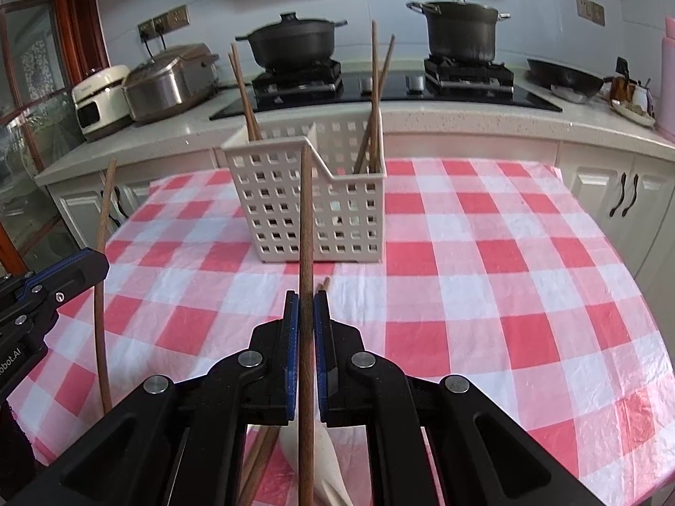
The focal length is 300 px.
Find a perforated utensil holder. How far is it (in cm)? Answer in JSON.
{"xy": [266, 168], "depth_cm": 27.2}
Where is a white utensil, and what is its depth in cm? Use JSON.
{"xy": [328, 480], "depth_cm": 15.0}
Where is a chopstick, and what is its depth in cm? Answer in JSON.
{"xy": [252, 127], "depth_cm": 31.6}
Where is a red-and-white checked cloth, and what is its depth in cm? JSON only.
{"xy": [498, 283], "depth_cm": 26.3}
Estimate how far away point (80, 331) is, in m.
0.291
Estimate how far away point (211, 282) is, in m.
0.337
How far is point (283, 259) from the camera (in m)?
0.341
